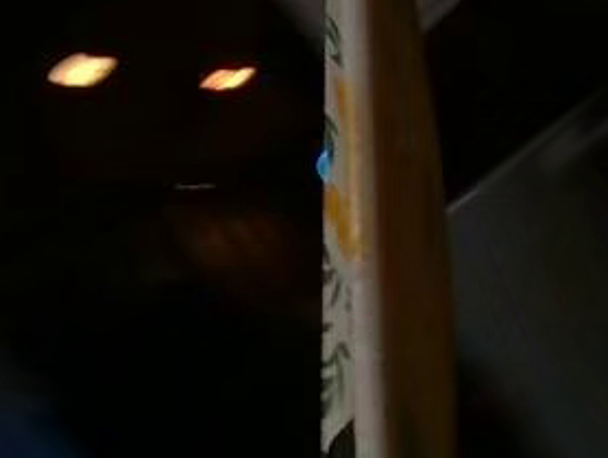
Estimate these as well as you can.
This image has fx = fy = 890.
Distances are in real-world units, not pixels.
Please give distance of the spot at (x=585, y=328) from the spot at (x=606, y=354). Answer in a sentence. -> The actual distance between the spot at (x=585, y=328) and the spot at (x=606, y=354) is close to 1.4 centimeters.
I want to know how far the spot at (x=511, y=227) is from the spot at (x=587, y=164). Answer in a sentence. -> From the spot at (x=511, y=227) to the spot at (x=587, y=164) it is 4.0 centimeters.
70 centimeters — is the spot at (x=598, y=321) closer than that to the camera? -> Yes
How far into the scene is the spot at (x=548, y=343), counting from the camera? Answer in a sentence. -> In camera coordinates, the spot at (x=548, y=343) has a depth of 35.7 centimeters.
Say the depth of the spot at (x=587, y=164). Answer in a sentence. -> In camera coordinates, the spot at (x=587, y=164) has a depth of 35.4 centimeters.
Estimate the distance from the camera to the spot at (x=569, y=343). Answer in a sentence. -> The spot at (x=569, y=343) has a depth from the camera of 35.4 centimeters.
